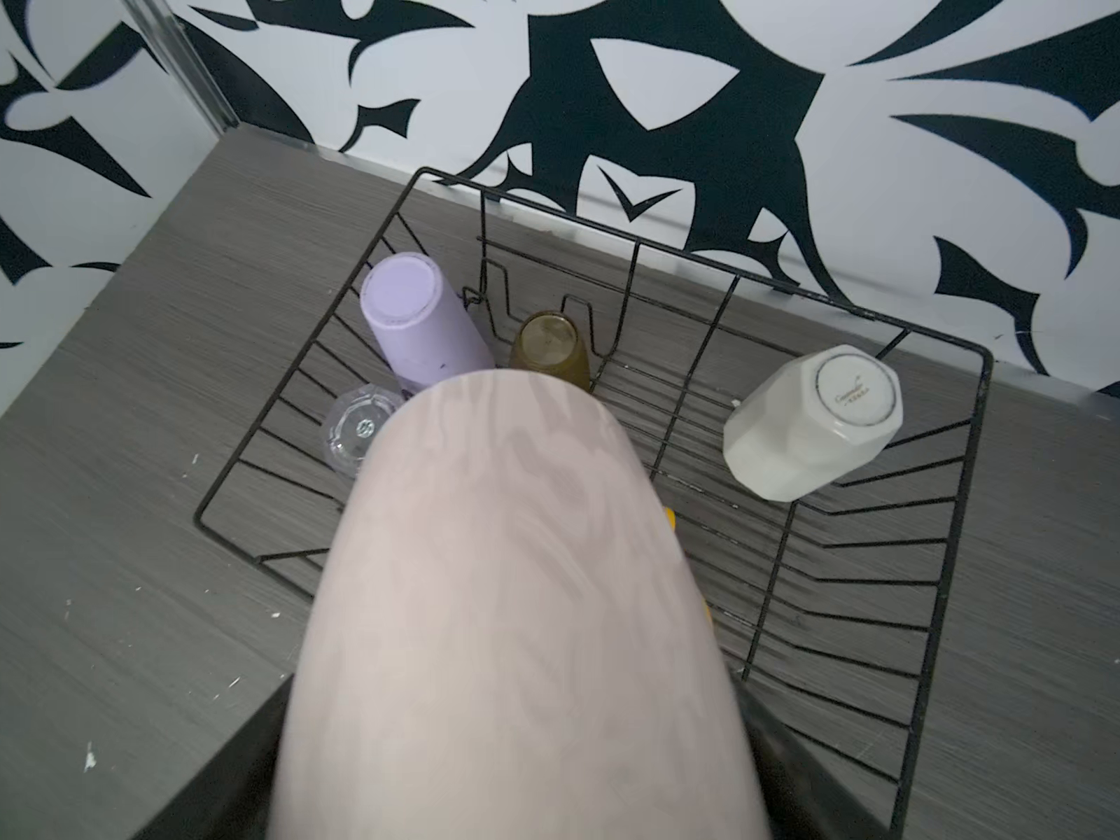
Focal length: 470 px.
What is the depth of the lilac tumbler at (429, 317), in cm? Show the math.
True size ≈ 6.6 cm
Edges: (380, 347), (460, 300)
Size in the image = sqrt((460 - 380)^2 + (347 - 300)^2) = 93 px
Depth = focal length * true size / size in the image = 470 * 6.6 / 93 = 33.4 cm
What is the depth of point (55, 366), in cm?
53.9
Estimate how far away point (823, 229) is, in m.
0.422
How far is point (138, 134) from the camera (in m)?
0.609
